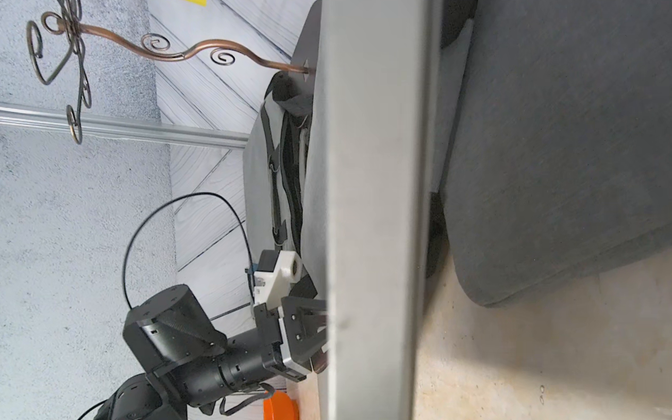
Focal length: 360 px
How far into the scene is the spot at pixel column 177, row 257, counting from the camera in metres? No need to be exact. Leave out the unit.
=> 0.84
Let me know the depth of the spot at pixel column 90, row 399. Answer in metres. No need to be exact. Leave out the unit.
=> 0.73
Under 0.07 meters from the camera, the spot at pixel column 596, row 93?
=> No.
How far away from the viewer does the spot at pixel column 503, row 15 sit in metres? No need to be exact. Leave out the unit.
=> 0.21
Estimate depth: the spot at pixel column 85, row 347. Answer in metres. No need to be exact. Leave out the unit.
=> 0.74
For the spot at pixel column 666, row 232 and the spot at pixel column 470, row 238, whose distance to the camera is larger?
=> spot at pixel column 470, row 238
